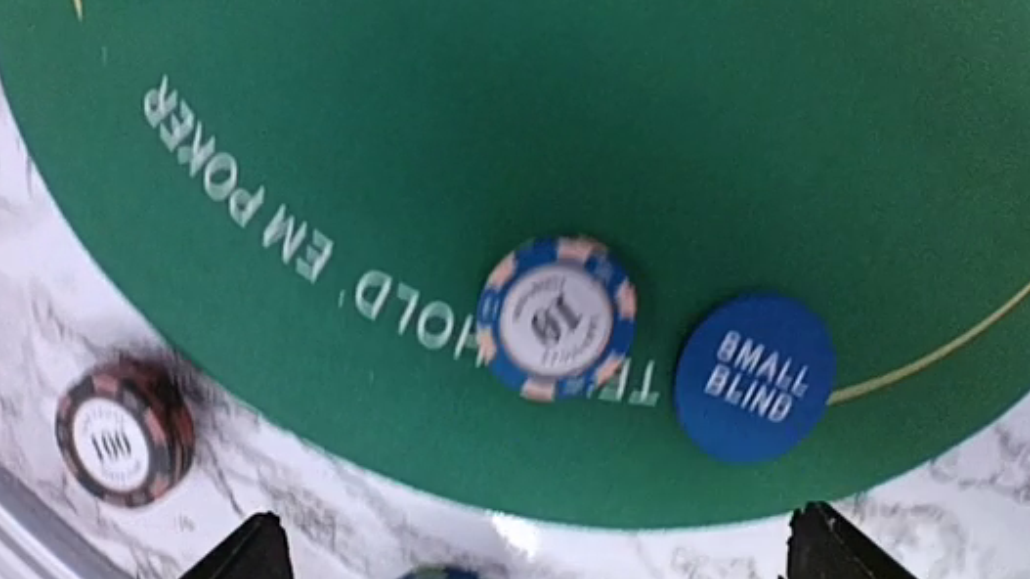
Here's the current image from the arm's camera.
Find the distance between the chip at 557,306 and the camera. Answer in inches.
Its depth is about 6.5 inches.
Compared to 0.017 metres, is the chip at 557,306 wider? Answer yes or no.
yes
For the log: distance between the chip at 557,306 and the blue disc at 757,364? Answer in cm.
Straight line: 5.9 centimetres.
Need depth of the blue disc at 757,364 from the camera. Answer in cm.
Maybe 17.6 centimetres.
